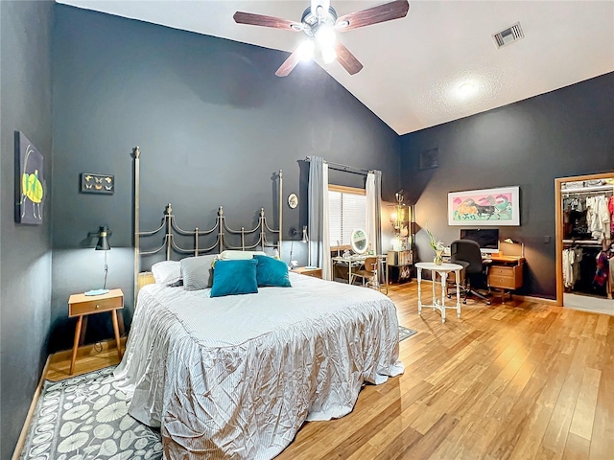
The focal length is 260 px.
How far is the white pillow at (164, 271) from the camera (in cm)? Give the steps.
Endpoints: (151, 272), (180, 272)
Real span ~ 31.6 cm
Span in pixels = 180 - 151 = 29 px
Distance from the camera = focal length * real span / span in pixels = 260 * 31.6 / 29 = 283.3 cm
